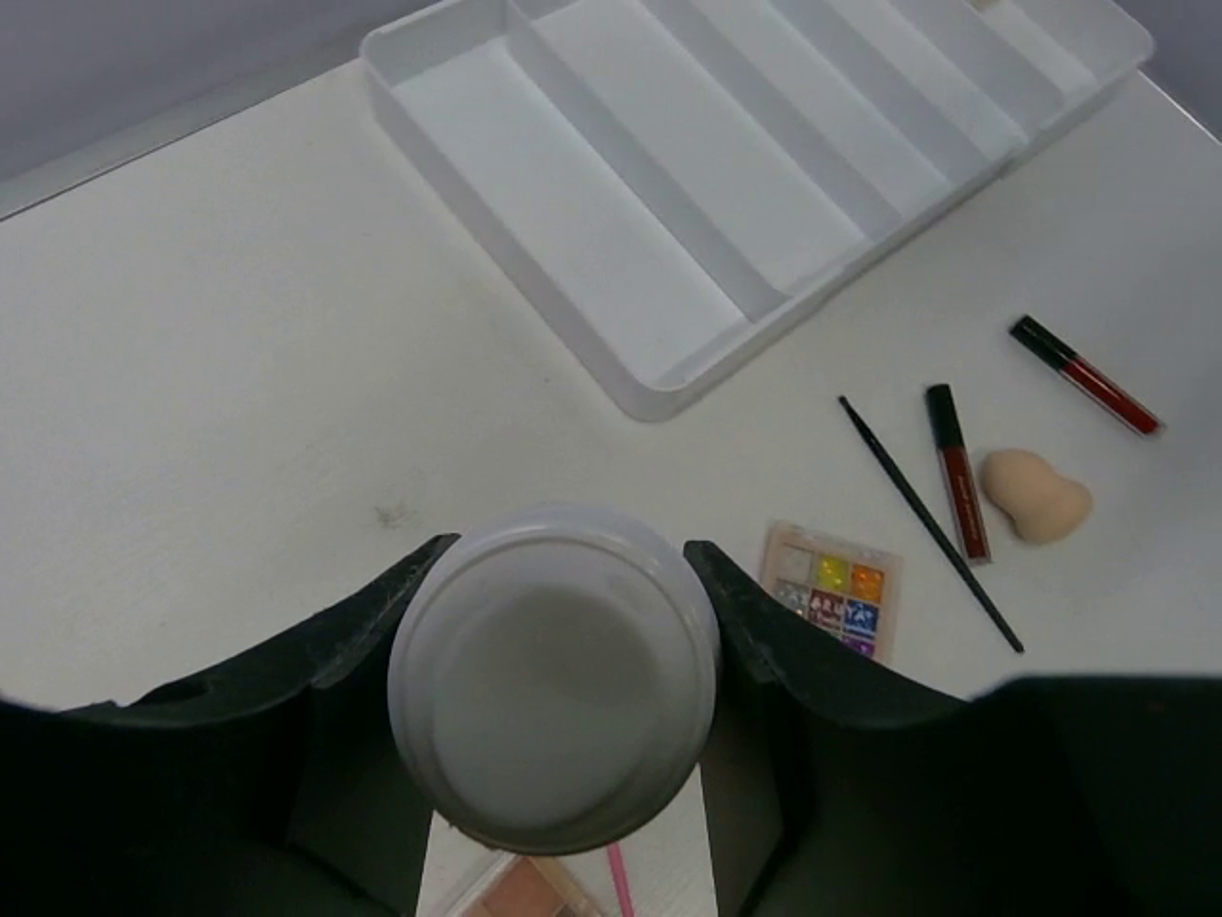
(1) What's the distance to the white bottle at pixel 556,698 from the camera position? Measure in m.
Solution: 0.085 m
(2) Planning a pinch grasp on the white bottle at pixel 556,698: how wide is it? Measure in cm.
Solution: 4.0 cm
